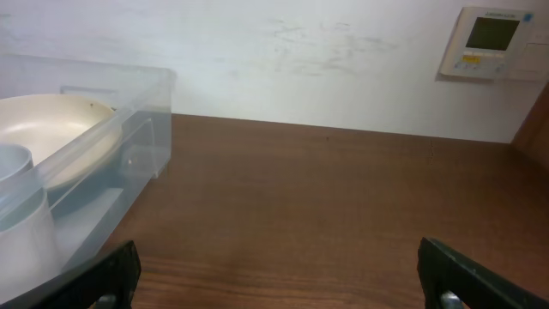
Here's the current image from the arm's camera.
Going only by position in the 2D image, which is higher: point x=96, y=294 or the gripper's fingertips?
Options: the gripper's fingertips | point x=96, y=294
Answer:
the gripper's fingertips
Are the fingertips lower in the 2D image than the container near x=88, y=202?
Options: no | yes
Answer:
yes
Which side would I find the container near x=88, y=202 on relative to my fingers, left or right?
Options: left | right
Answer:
left
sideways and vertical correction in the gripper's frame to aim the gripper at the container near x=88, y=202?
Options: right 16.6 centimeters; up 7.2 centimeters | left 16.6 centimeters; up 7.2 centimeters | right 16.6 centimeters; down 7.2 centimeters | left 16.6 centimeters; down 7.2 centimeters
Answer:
left 16.6 centimeters; down 7.2 centimeters
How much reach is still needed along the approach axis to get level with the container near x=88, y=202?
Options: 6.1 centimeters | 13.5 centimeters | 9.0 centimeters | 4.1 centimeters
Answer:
13.5 centimeters
